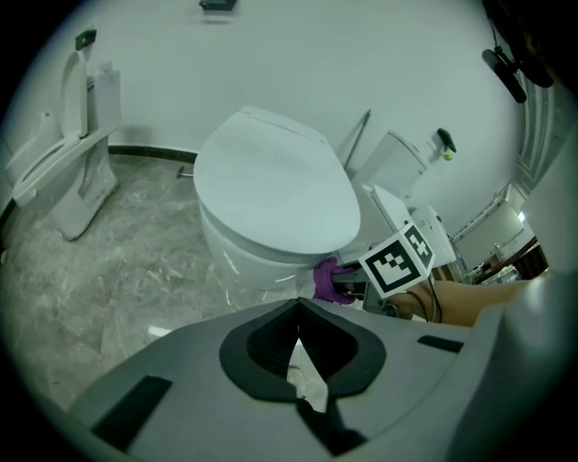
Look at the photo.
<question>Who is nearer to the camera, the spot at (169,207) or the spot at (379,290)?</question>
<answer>the spot at (379,290)</answer>
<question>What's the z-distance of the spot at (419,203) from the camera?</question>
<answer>roughly 1269 mm</answer>
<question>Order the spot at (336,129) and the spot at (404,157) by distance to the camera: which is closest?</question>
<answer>the spot at (404,157)</answer>
